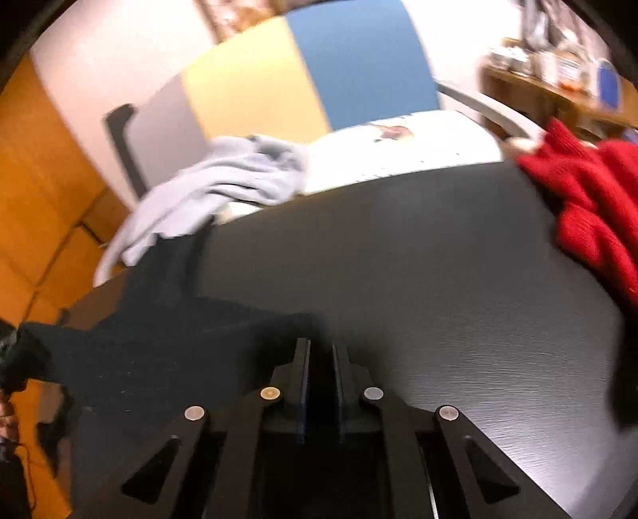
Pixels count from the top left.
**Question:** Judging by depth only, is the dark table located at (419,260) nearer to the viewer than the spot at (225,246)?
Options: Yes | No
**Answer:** Yes

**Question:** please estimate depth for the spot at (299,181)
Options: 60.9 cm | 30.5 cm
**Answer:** 60.9 cm

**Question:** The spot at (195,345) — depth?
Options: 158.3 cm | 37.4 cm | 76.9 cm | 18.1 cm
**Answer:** 18.1 cm

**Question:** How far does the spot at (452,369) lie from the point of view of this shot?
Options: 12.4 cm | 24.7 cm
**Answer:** 12.4 cm

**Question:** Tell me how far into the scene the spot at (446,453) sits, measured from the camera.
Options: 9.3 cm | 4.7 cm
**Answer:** 4.7 cm

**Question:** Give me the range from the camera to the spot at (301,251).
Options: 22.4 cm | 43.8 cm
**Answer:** 22.4 cm

